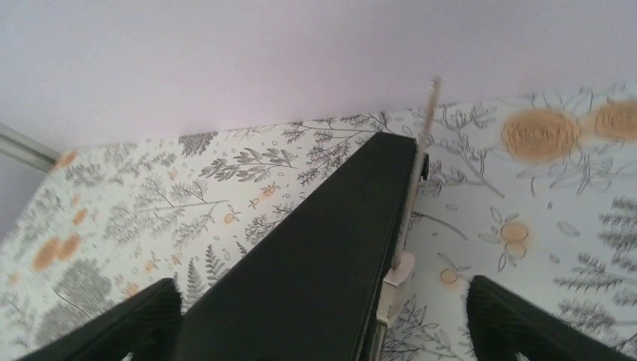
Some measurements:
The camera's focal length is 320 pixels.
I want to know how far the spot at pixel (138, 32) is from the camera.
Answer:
0.236 m
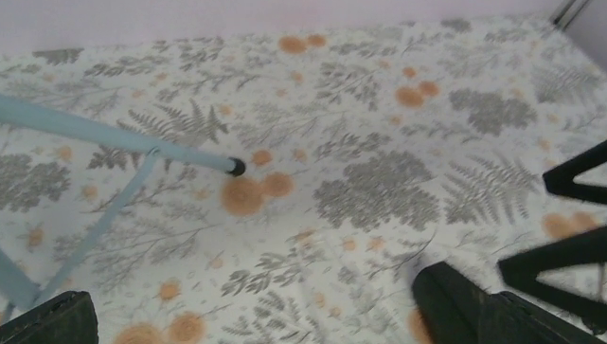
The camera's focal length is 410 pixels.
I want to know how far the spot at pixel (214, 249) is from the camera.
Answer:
0.390 m
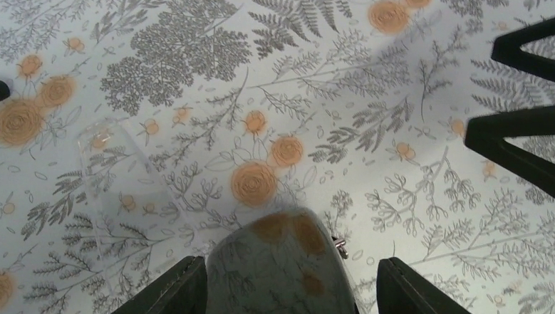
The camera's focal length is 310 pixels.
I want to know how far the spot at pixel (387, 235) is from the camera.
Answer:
0.254 m
